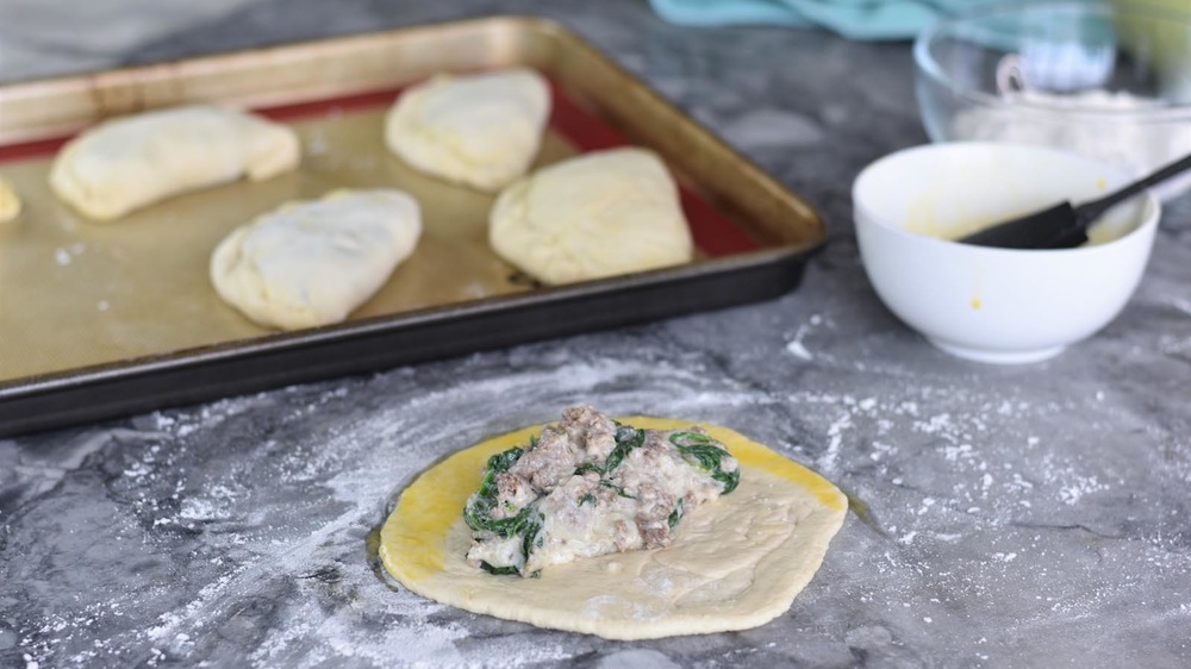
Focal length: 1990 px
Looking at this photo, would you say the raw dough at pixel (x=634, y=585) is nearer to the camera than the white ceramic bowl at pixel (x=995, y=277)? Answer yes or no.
yes

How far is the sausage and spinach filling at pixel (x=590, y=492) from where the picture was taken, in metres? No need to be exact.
0.73 metres

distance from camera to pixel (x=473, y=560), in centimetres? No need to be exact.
73 centimetres

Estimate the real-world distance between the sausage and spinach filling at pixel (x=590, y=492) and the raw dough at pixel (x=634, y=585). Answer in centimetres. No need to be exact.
4 centimetres

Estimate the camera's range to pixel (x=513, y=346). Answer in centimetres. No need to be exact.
87 centimetres

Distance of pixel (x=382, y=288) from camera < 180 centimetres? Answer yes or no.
yes

